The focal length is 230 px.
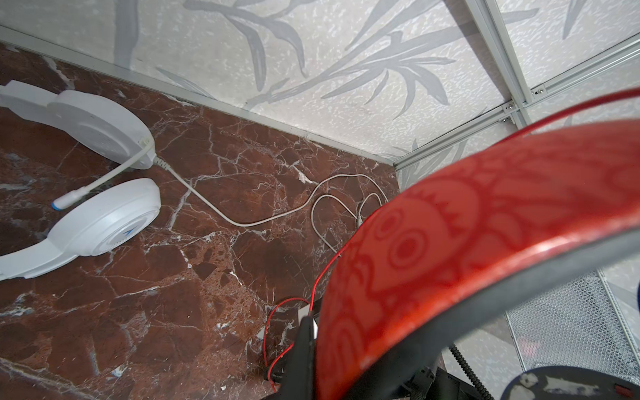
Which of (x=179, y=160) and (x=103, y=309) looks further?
(x=179, y=160)

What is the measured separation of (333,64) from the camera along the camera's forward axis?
43.7 centimetres

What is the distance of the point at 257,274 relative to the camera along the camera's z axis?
390mm

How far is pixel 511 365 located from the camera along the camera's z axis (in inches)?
23.20

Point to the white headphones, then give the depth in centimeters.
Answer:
(98,221), 21.0 centimeters

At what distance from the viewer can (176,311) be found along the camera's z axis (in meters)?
0.303

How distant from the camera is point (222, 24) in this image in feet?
1.103

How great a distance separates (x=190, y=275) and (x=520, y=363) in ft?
2.458

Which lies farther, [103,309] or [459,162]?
[103,309]

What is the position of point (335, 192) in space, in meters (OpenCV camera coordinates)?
(0.040, -0.018, 0.583)

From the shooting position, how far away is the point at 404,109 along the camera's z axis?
60.5 centimetres

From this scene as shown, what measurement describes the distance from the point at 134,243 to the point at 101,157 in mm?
114

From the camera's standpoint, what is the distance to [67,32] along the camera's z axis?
308 mm

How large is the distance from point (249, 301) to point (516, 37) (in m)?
0.664

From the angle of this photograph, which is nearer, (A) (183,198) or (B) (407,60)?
(A) (183,198)

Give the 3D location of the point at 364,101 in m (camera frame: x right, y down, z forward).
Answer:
(0.107, -0.221, 0.550)

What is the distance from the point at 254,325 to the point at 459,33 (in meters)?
0.593

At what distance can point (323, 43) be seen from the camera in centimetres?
39.4
